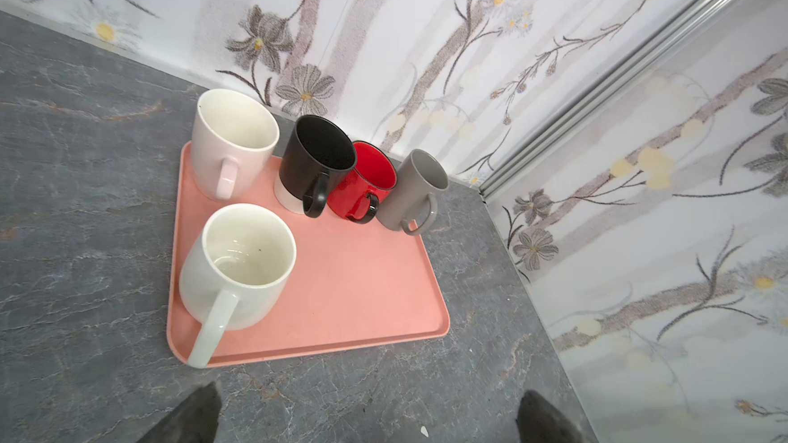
**Question:** If a portrait-mode effect kept the foreground crisp and blurred the background, which of the black mug at x=335, y=154 or the handle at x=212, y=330 would end up blurrier?
**Answer:** the black mug

**Question:** From the camera's viewpoint, would 'go left of the red mug at x=368, y=184' be a good hint for finding the handle?
**Answer:** yes

**Question:** To make the white mug at x=236, y=132 bump the red mug at x=368, y=184 by a sideways shove, should the shove go leftward or rightward, as the camera sees it?
**Answer:** rightward

**Question:** Which has less clearance from the photo's bottom edge, the red mug at x=368, y=184 or the handle?
**Answer:** the handle

**Question:** Ignoring the half of the frame that the handle is missing from, which half remains to look at, left or right?
**Answer:** left

**Question:** A crop window starts centred on the image; to bring it closer to the white mug at x=236, y=132, should it slide left or right?
**Answer:** left

